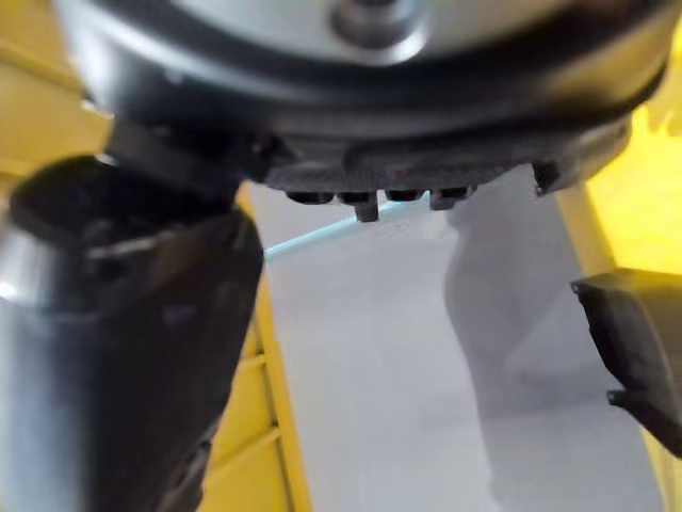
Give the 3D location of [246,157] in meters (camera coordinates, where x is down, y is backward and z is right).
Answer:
(-0.020, -0.061, -0.019)

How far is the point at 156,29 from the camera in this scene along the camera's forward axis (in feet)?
0.22

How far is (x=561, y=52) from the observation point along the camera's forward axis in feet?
0.24

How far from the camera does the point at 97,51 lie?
0.217 ft

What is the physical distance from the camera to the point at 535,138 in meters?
0.07

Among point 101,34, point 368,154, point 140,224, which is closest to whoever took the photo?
point 140,224

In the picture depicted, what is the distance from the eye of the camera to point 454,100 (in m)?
0.08

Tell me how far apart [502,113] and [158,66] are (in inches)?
3.21

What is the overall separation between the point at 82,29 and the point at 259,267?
0.206 feet

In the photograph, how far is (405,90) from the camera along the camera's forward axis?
83 mm

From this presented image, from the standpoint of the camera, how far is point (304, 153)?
0.09 m

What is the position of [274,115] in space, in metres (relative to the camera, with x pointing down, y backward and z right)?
(-0.033, -0.073, -0.016)

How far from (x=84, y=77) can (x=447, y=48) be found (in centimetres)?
7.7

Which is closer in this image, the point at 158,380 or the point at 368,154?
the point at 158,380

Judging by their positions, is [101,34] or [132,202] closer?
[132,202]

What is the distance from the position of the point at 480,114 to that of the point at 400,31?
0.095ft

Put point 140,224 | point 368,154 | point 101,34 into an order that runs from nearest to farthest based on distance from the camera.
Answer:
point 140,224, point 101,34, point 368,154

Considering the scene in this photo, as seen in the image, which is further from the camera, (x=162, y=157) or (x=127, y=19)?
(x=127, y=19)

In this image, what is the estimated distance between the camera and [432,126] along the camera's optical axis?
8.9cm

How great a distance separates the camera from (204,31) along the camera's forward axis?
7.1cm

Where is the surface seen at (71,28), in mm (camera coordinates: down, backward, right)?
(-48, -63, -55)

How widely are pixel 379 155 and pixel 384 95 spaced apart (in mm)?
17
